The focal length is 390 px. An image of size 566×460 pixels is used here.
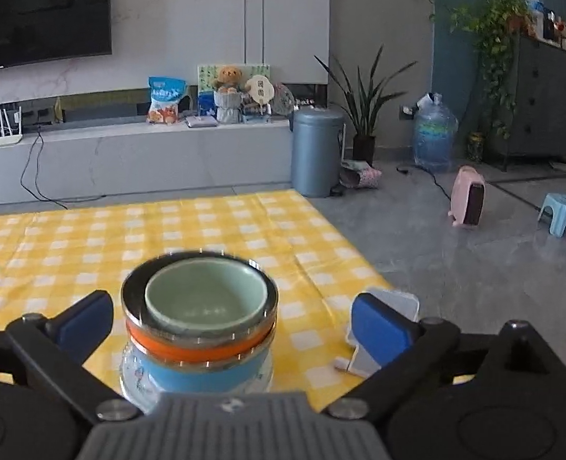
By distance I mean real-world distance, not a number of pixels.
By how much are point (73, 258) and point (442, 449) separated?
568mm

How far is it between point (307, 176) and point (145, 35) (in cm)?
103.7

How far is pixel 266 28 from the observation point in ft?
5.99

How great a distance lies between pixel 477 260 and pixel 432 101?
1209 millimetres

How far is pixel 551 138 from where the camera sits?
7.801 feet

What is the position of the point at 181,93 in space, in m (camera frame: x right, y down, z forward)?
(-0.487, -0.666, 1.807)

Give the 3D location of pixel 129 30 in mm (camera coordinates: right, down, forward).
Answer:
(-719, -957, 1623)

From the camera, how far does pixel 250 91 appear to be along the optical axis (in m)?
1.87

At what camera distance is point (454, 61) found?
2.20 metres

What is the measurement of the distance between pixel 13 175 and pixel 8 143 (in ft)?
0.50

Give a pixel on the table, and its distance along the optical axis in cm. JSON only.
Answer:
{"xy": [188, 238], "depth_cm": 59.5}

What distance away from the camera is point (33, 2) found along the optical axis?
4.406 feet

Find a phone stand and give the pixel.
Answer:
(395, 306)

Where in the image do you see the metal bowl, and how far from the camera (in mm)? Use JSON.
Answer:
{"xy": [135, 311], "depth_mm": 261}

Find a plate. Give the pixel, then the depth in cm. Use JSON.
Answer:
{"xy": [135, 385], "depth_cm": 30.8}

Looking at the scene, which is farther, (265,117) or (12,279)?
(265,117)

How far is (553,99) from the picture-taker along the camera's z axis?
2.23m

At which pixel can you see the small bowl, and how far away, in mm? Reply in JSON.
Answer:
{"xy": [206, 301], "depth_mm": 322}

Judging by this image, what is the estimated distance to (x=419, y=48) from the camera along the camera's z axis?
6.927 feet

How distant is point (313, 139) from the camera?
5.582ft

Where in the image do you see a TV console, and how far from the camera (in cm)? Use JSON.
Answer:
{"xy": [135, 159], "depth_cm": 168.5}

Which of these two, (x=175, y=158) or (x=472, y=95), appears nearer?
(x=175, y=158)

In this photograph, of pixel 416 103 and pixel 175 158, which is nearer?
pixel 175 158
